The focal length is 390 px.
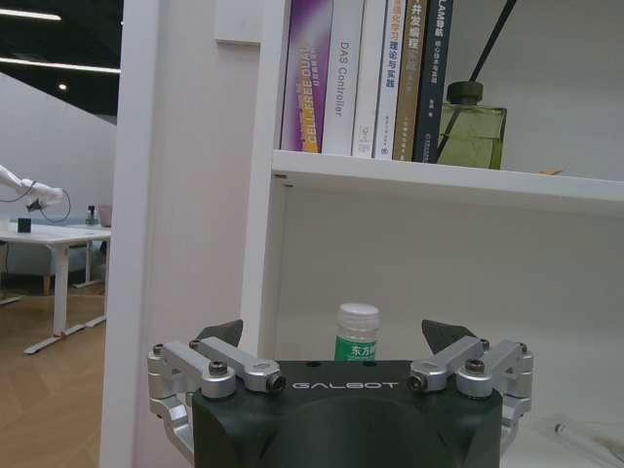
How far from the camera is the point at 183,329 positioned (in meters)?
0.602

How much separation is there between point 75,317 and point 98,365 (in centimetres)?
103.2

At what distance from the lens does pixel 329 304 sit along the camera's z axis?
586 mm

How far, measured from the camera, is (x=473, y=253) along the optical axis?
0.584 metres

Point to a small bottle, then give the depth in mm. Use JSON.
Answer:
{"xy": [358, 332], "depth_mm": 367}

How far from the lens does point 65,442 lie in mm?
1609

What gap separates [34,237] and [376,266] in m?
2.760

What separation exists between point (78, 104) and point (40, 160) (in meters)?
1.745

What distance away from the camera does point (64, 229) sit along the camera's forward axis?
10.553ft

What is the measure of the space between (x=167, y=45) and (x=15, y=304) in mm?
3668

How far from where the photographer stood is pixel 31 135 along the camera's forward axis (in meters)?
3.874

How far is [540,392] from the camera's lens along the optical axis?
60.2 cm

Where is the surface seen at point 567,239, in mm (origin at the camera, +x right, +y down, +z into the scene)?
(391, 0, 583)

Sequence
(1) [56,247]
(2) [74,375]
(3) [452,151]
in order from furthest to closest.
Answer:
(1) [56,247], (2) [74,375], (3) [452,151]

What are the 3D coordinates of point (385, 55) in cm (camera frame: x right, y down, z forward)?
(7.3, -18.4, 38.3)

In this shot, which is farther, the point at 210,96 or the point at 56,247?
the point at 56,247

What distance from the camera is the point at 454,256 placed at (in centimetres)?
58.4
